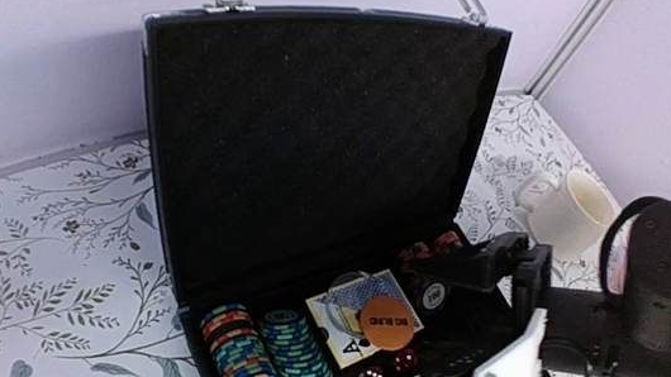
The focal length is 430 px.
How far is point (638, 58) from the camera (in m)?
0.589
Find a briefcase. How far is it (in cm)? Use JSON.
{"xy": [317, 130], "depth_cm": 28.8}
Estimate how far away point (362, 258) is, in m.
0.379
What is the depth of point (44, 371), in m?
0.281
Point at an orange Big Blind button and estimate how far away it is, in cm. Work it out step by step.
Position in the image: (388, 320)
Opposite edges: (386, 296), (386, 349)
Apparent size = 349 - 296 = 53 px
Physical size: about 4.5 cm
Depth = focal length * physical size / apparent size = 430 * 4.5 / 53 = 36.5 cm
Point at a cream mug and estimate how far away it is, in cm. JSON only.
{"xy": [574, 215], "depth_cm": 46.6}
